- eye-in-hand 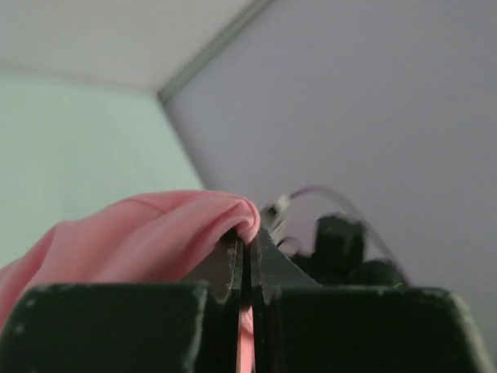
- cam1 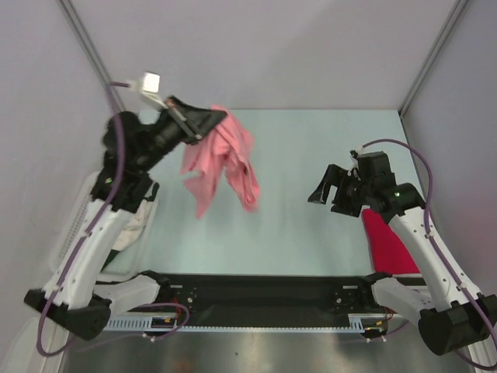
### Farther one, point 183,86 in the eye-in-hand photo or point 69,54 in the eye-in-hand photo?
point 183,86 in the eye-in-hand photo

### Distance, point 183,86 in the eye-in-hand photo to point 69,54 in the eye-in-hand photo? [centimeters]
34.9

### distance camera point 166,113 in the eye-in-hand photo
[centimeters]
100.6

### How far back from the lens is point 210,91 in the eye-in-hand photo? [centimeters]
93.1

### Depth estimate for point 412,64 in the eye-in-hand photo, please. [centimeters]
71.7

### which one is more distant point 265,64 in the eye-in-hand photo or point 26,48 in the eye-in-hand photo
point 265,64 in the eye-in-hand photo

